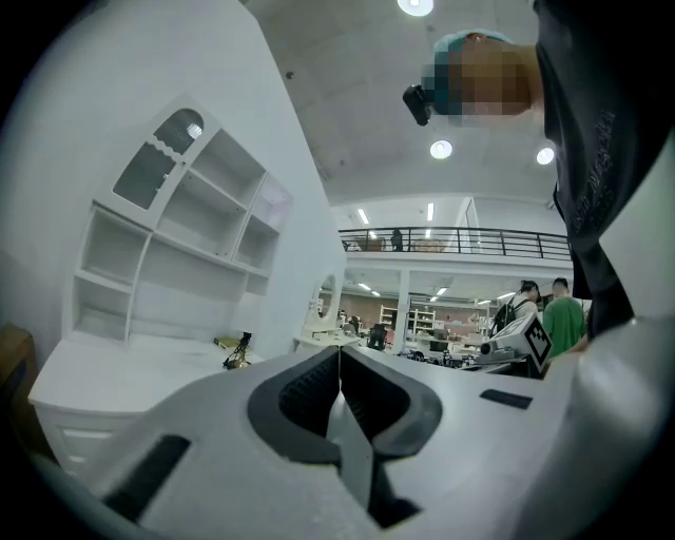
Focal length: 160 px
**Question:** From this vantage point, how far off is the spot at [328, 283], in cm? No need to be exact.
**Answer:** 225 cm.

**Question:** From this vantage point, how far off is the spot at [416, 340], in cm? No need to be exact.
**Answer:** 351 cm.

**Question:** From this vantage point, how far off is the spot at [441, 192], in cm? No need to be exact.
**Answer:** 425 cm.

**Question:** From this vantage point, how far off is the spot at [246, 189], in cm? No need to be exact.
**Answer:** 93 cm.

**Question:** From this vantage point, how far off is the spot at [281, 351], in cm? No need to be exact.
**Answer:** 138 cm.

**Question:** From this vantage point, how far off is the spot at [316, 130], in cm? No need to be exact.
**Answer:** 358 cm.

